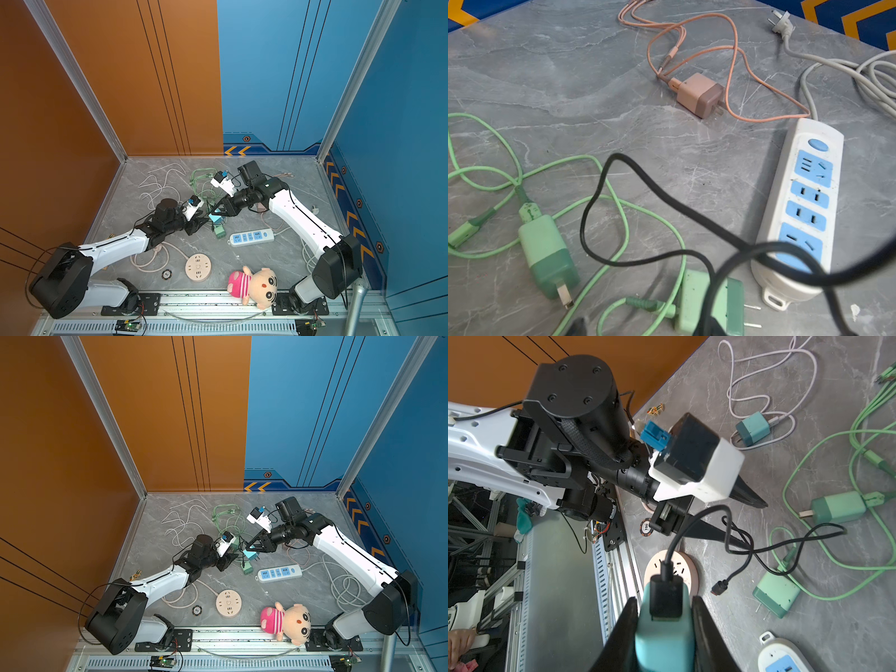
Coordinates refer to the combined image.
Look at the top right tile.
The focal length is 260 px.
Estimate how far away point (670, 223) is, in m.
0.230
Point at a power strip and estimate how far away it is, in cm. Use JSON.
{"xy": [802, 213], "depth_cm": 22.7}
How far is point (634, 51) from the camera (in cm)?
39.5
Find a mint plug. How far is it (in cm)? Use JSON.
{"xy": [691, 297], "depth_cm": 18.6}
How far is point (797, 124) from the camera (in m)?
0.291
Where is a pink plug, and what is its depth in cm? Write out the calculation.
Position in the image: (696, 95)
Endpoints: (683, 82), (716, 105)
Size in pixels = √((716 − 683)² + (105 − 82)²) = 40 px
True size ≈ 4.8 cm
Depth = focal length × true size / size in pixels = 260 × 4.8 / 40 = 31.2 cm
